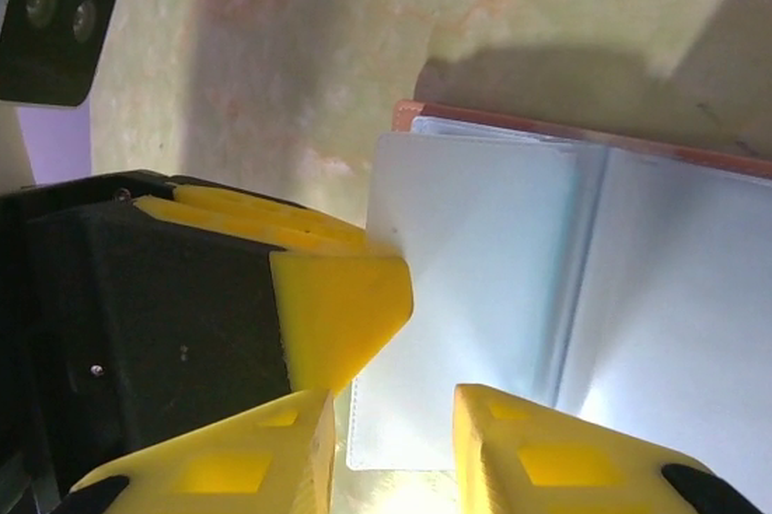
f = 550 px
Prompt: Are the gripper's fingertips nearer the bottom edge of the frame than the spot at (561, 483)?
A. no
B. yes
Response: A

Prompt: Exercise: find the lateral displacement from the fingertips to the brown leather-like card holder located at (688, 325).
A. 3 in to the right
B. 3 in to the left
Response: A

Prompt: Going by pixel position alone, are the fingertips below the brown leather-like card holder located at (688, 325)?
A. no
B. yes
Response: B

